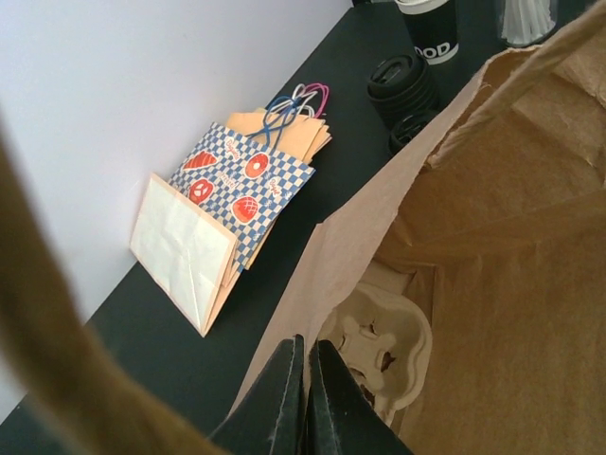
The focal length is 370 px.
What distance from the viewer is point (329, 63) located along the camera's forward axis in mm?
724

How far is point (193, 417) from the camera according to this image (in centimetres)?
44.3

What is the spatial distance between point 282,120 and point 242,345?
364 millimetres

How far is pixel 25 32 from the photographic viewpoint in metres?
0.464

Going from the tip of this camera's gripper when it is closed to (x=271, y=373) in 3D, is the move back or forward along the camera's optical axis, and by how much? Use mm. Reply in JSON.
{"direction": "back", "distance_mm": 24}

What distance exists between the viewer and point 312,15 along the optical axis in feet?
2.522

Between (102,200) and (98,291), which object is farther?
(98,291)

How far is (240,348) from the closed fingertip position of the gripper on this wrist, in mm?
397

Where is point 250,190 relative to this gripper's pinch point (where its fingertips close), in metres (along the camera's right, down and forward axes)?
(-0.080, -0.093, 0.454)

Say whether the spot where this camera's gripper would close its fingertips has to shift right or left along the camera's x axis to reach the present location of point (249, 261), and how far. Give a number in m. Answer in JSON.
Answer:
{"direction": "left", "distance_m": 0.076}

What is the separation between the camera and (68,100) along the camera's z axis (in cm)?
52.1

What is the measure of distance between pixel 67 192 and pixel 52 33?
21.9 cm

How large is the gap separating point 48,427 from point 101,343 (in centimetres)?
14.6

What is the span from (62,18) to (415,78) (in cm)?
47.2

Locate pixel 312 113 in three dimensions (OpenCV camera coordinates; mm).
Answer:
(16, -206, 651)

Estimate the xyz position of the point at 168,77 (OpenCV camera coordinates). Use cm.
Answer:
(-22.4, -25.2, 60.6)

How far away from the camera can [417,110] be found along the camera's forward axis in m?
0.497

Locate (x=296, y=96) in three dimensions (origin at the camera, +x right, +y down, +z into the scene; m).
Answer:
(-0.013, -0.251, 0.692)

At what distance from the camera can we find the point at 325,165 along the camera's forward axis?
0.575 metres

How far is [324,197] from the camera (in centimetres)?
53.9

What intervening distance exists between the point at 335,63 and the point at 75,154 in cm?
48.1

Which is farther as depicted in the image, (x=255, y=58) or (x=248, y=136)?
(x=255, y=58)

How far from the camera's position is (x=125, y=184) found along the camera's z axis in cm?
61.8

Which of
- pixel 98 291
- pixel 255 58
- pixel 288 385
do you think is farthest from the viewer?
pixel 255 58

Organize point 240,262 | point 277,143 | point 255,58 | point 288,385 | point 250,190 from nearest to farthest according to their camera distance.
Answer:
point 288,385, point 240,262, point 250,190, point 277,143, point 255,58

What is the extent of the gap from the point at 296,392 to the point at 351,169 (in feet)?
1.634

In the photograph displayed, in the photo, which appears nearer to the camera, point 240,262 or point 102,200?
point 240,262
